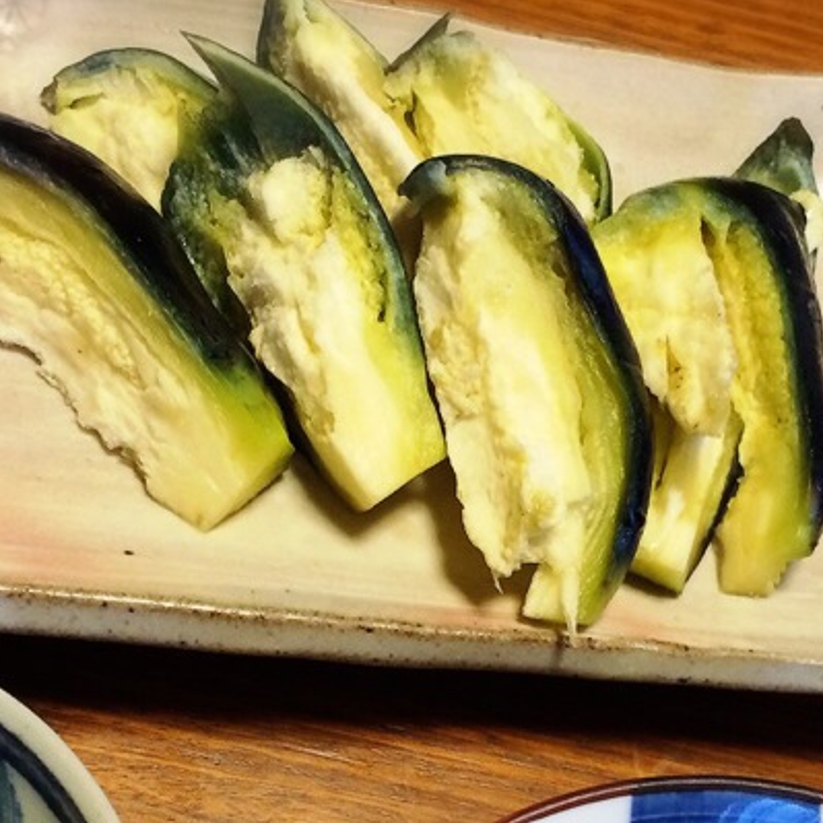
Question: open gripper how much for the sliced eggplant pickle seen at (531, 382) (cm)?
Answer: Around 3.1 cm.

Question: How far is the sliced eggplant pickle seen at (531, 382) from me, looking through this camera (cm)?
Answer: Around 27.6 cm.

